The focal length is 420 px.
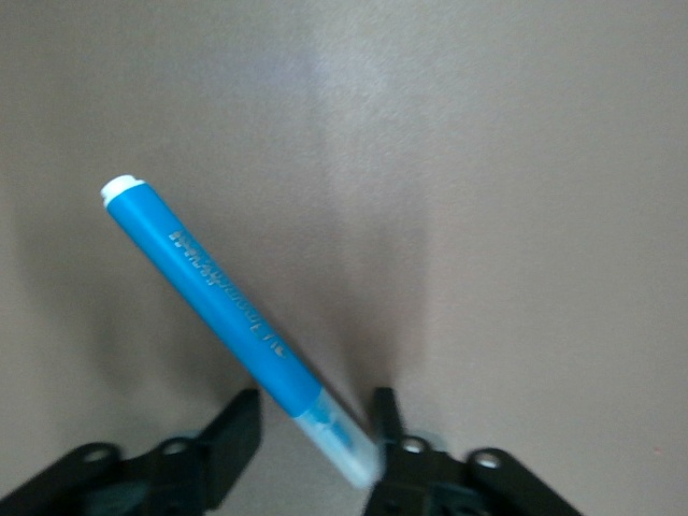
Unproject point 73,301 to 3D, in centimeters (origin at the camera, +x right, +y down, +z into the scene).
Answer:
(-9.1, 1.4, 13.8)

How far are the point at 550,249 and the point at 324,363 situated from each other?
0.090 m

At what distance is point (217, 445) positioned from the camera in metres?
0.117

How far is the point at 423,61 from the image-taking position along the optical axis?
0.452ft

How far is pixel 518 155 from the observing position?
14.3 cm

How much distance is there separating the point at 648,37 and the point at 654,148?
38 mm

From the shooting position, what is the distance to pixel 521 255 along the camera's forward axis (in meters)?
0.147

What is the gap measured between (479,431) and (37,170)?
0.581ft

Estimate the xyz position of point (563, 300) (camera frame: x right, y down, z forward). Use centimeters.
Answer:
(7.9, 1.5, 15.1)

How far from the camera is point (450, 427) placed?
6.02 inches

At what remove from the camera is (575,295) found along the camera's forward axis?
15.1 centimetres

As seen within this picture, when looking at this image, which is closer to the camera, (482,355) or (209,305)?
(209,305)

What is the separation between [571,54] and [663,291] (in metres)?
0.093

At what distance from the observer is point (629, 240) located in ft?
0.491

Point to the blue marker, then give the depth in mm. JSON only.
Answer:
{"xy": [231, 316], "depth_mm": 125}

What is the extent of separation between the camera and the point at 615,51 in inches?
5.60
